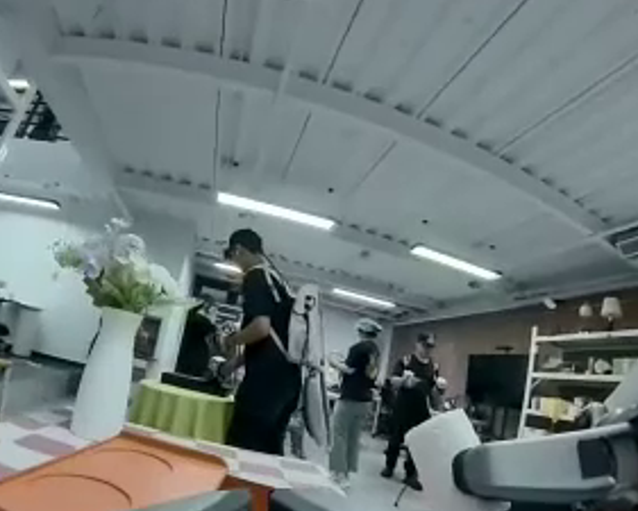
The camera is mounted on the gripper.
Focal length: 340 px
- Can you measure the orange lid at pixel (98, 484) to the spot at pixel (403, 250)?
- A straight line from the orange lid at pixel (98, 484) to the spot at pixel (403, 250) would be 4.60 m long.
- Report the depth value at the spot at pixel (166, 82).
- In this image, the depth of the spot at pixel (166, 82) is roughly 2.49 m.
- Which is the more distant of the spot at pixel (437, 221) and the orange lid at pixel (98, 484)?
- Depth comparison of the spot at pixel (437, 221) and the orange lid at pixel (98, 484): the farther is the spot at pixel (437, 221).
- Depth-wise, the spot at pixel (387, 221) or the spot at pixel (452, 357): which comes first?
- Between the spot at pixel (387, 221) and the spot at pixel (452, 357), the lens is nearest to the spot at pixel (387, 221).
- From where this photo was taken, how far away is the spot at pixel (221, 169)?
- Relative to the camera, the spot at pixel (221, 169) sits at a depth of 3.63 m.
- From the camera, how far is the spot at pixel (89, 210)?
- From the viewpoint of this photo, the spot at pixel (89, 210) is 4.15 m away.
